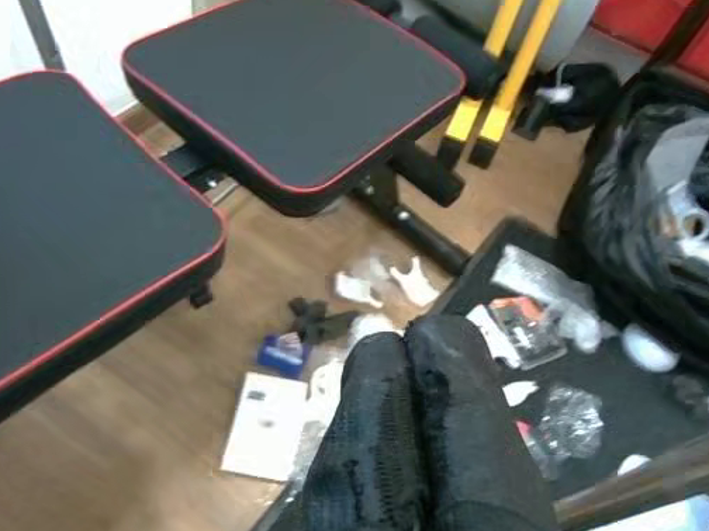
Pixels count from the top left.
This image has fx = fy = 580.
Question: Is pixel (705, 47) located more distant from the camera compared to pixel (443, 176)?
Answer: Yes

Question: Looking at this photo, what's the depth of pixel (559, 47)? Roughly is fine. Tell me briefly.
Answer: The depth is 117 centimeters.

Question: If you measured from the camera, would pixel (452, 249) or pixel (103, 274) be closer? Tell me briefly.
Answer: The nearer one is pixel (103, 274).

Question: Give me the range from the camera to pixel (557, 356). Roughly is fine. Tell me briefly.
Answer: 95 centimeters or so.

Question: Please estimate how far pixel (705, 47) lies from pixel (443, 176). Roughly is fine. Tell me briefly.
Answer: That's roughly 79 centimeters.

